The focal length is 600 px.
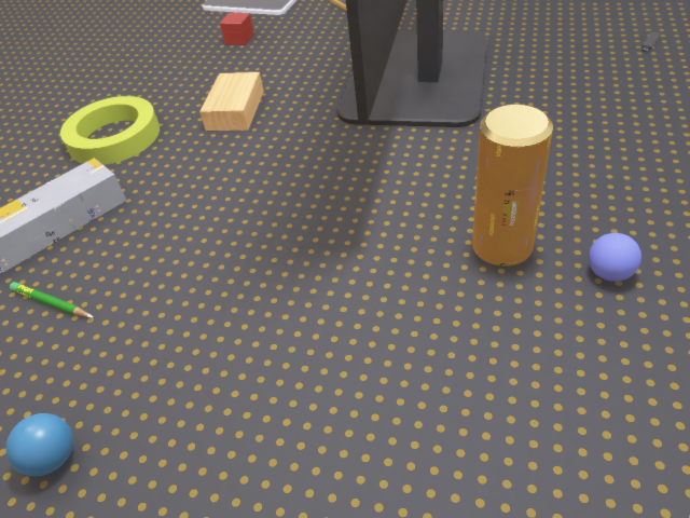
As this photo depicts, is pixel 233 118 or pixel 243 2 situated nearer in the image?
pixel 233 118

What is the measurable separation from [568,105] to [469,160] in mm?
153

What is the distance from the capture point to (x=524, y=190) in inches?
18.18

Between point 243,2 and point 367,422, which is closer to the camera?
point 367,422

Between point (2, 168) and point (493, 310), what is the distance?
600mm

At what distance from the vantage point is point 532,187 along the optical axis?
18.19 inches

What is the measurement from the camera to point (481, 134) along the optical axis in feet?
1.481

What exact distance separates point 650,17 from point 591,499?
69.4cm

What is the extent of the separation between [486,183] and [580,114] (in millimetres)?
274

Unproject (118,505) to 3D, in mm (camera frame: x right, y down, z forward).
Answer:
(-156, 169, 412)

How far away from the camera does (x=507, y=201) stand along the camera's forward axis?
470mm

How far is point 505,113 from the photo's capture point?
45.6cm

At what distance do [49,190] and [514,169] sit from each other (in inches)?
18.22

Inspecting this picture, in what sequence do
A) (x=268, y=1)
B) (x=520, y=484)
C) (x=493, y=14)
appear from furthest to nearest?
(x=268, y=1) > (x=493, y=14) > (x=520, y=484)

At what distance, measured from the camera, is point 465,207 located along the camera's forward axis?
1.922 feet

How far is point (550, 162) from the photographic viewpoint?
621mm

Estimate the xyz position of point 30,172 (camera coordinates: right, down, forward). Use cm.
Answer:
(-37.3, -10.3, 71.0)

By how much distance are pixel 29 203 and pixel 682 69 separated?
75.0 cm

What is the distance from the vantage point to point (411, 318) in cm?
49.8

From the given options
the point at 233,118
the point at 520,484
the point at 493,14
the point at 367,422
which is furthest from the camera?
the point at 493,14

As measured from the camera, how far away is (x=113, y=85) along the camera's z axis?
839 mm

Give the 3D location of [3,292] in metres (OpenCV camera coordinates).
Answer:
(-0.325, 0.032, 0.571)
